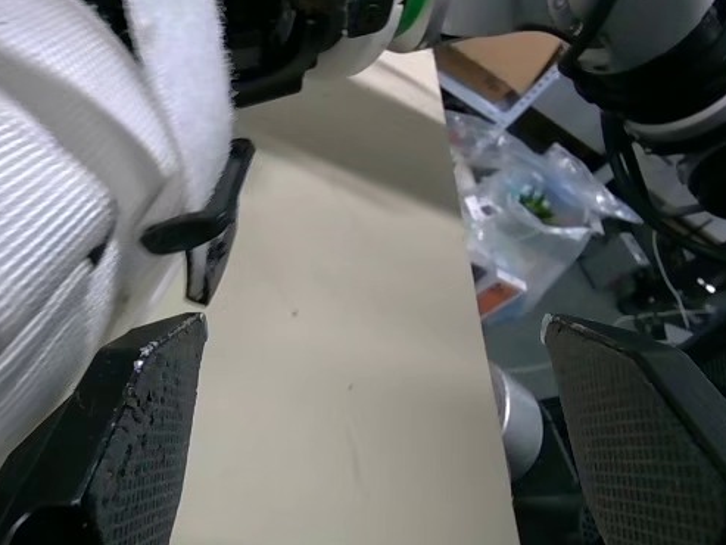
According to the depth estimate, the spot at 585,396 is 0.092 m from the camera.
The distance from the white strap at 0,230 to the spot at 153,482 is 0.036 m.
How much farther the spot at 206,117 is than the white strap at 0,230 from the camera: 0.035 m.
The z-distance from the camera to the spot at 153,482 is 0.073 m.
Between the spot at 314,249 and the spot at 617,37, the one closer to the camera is the spot at 314,249.
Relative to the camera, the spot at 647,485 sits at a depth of 0.074 m.
